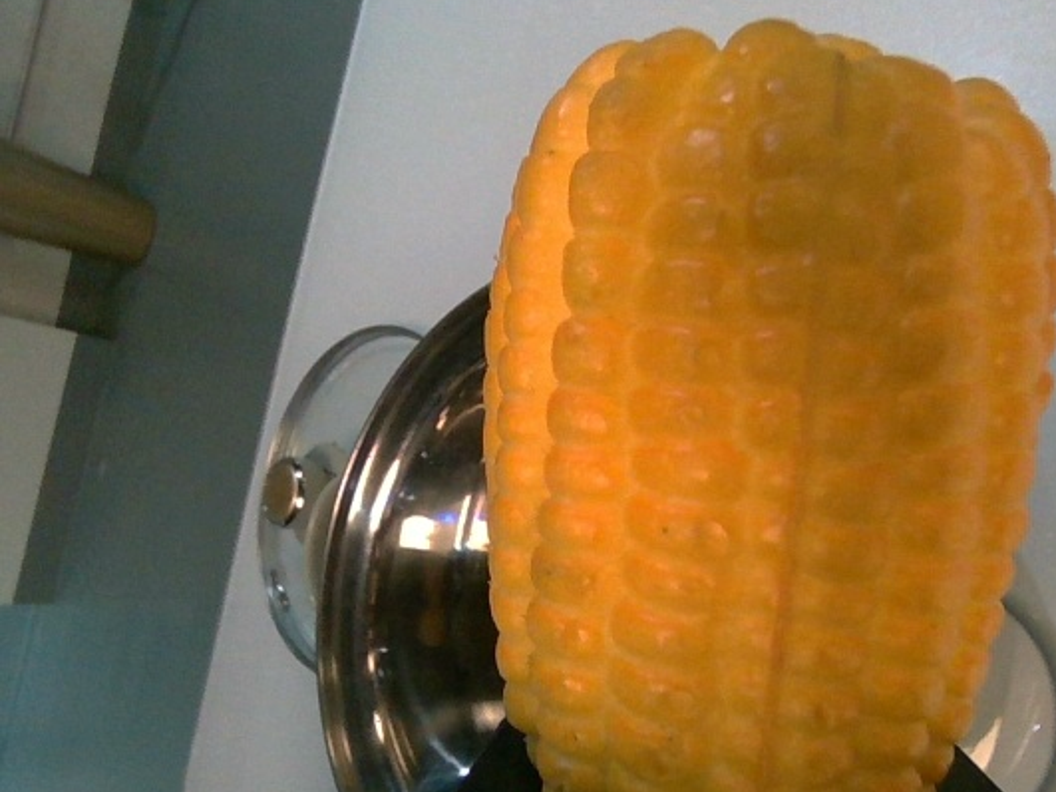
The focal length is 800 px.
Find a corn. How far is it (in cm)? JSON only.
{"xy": [776, 295], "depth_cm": 6.0}
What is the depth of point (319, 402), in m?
0.578
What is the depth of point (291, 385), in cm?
61.2
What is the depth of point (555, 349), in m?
0.066
